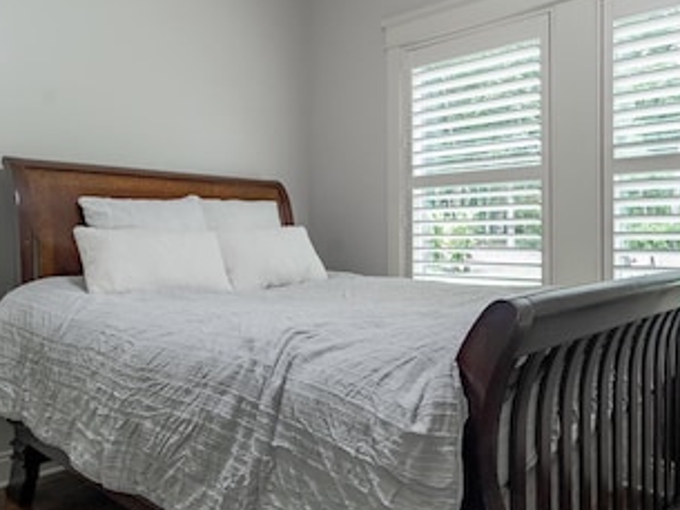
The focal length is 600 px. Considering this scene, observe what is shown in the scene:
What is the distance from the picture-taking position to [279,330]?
144cm

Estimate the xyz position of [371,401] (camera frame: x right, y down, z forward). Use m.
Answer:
(0.06, 0.26, 1.05)

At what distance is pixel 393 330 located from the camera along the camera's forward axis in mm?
1403

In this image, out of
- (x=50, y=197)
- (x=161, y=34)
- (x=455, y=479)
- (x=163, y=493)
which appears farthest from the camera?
(x=161, y=34)

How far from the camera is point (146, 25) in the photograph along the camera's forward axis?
3048 mm

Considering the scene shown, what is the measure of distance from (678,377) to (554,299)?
1194 millimetres

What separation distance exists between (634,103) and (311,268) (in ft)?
5.20

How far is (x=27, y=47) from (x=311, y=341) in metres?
2.14

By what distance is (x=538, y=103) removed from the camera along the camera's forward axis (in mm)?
2691

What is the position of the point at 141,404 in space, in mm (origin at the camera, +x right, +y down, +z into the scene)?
(-493, 377, 1565)

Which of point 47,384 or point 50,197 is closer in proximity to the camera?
point 47,384

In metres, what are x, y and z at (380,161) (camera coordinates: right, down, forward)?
(0.24, -0.53, 3.40)

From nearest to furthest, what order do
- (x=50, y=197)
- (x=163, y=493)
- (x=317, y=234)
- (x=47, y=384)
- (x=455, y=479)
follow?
(x=455, y=479), (x=163, y=493), (x=47, y=384), (x=50, y=197), (x=317, y=234)

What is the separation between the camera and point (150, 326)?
5.68 feet

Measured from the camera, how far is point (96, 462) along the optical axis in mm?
1708

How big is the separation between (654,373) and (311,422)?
3.44ft

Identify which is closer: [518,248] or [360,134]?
[518,248]

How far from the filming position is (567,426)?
118cm

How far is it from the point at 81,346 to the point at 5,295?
38.5 inches

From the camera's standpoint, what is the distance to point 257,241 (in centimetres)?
282

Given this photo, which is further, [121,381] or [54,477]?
[54,477]

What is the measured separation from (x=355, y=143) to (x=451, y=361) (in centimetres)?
269

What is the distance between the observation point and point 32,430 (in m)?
2.07
